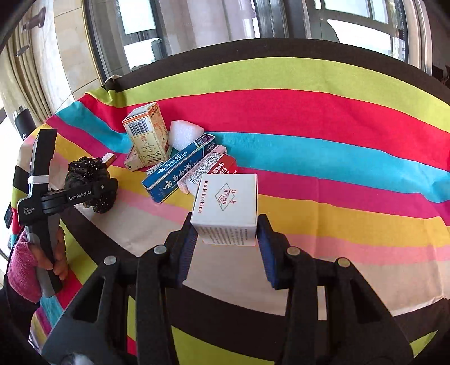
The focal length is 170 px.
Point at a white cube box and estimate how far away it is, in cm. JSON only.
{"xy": [225, 203], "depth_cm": 11.1}
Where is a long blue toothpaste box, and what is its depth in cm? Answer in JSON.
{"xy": [160, 184], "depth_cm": 21.3}
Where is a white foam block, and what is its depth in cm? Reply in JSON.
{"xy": [185, 132], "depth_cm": 27.5}
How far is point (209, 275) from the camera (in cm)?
13.9
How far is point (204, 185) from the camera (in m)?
0.123
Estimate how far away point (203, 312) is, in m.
0.113
